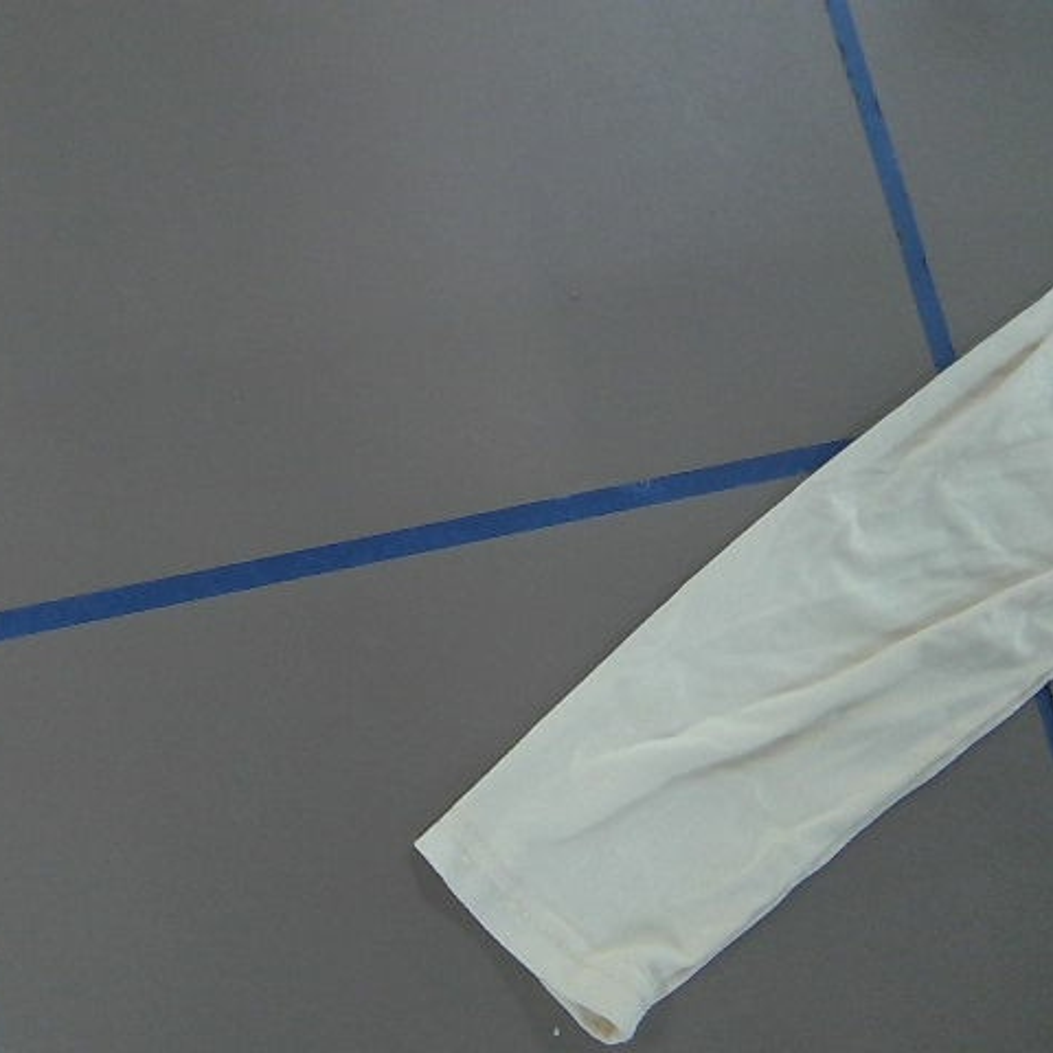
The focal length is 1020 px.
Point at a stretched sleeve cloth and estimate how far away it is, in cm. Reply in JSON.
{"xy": [909, 593], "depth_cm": 38.1}
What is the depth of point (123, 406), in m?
0.363
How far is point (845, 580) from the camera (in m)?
0.379
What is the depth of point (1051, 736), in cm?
38.4
